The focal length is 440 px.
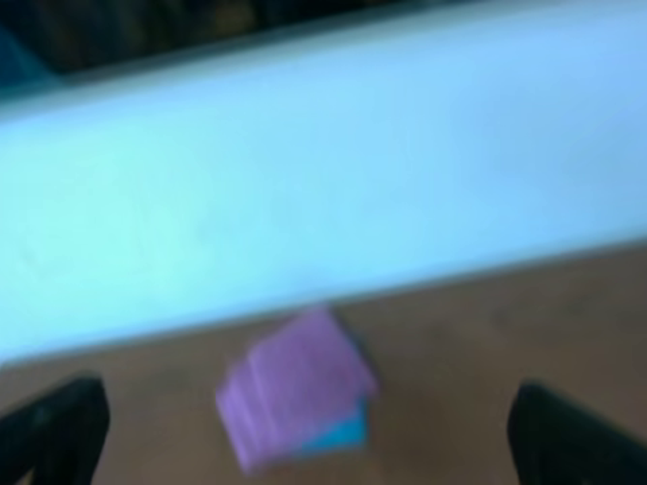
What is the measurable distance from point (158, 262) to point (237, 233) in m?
0.136

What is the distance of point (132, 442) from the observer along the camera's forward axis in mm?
577

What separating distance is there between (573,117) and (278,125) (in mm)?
404

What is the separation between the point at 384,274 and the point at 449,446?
29.1cm

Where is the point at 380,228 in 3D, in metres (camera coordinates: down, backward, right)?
(-0.022, -0.679, 0.087)

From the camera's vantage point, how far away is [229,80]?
531mm

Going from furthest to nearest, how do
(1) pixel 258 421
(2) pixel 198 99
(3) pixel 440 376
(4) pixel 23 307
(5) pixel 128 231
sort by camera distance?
(4) pixel 23 307, (5) pixel 128 231, (3) pixel 440 376, (2) pixel 198 99, (1) pixel 258 421

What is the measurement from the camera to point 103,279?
0.680 meters

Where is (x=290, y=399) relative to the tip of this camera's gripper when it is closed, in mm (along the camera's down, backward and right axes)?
(145, -403, -33)

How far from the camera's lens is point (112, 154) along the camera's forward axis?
1.865 feet

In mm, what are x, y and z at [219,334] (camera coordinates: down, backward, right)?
(150, -704, -170)

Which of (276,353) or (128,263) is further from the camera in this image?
(128,263)

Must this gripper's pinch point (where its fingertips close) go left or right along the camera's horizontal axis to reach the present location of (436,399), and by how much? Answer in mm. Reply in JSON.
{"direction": "right", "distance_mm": 148}

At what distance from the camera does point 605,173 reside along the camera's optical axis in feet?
2.193

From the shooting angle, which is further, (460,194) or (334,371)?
(460,194)

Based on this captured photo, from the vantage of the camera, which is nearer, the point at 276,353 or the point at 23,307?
the point at 276,353

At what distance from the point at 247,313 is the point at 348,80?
1.322ft

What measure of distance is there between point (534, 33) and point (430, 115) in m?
0.151

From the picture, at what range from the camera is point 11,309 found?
697 millimetres

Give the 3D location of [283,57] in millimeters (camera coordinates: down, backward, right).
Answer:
(-225, -530, -49)

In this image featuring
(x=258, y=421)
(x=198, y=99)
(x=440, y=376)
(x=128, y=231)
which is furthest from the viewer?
(x=128, y=231)

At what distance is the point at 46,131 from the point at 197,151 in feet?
0.627

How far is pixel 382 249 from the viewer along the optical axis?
2.300ft

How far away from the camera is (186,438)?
571 millimetres

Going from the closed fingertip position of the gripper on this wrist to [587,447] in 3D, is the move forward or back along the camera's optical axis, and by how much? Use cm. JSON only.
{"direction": "back", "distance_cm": 2.4}

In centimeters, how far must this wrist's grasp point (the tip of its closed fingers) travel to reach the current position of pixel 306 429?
44.9

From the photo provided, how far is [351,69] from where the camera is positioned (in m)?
0.541
